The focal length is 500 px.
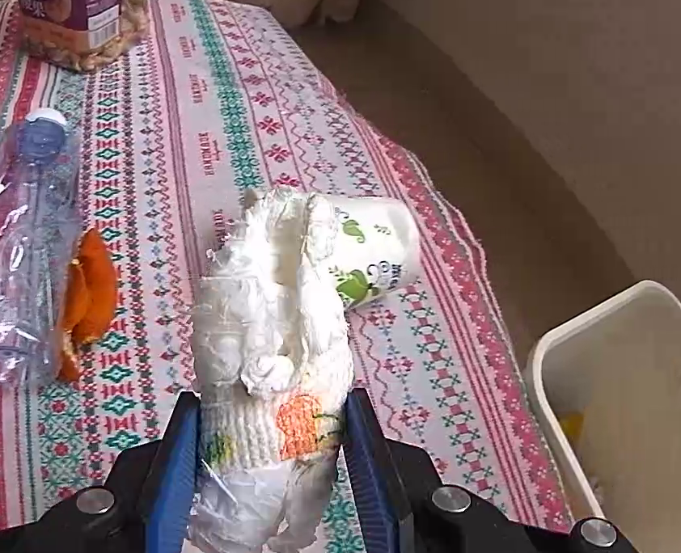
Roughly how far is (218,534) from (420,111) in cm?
91.1

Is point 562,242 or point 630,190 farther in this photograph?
point 562,242

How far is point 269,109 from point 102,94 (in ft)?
0.439

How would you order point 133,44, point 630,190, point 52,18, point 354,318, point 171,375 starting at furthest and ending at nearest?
1. point 630,190
2. point 133,44
3. point 52,18
4. point 354,318
5. point 171,375

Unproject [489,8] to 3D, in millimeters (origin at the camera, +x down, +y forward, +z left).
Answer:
(-477, 778, -283)

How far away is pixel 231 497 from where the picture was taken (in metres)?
0.102

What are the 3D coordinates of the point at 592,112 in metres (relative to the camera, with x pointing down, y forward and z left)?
(-0.250, 0.675, -0.398)

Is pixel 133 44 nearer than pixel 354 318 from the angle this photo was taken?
No

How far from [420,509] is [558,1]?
2.711 ft

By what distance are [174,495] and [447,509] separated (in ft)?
0.159

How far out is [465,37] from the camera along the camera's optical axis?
2.789 feet

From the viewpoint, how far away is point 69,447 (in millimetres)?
202

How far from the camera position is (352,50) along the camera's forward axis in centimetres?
98.7

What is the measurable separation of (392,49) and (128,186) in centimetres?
86.8

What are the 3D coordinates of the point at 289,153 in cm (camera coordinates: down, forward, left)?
(-8.9, 35.0, 3.6)

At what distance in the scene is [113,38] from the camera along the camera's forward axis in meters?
0.363

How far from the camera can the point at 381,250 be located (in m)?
0.258

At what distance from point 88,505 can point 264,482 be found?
0.041 m

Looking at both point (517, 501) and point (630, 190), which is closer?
point (517, 501)

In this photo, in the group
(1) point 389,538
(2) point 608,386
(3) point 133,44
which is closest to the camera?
(1) point 389,538

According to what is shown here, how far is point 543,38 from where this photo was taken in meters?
0.707

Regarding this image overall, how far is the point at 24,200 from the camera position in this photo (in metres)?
0.222

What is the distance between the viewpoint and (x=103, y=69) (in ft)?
1.201
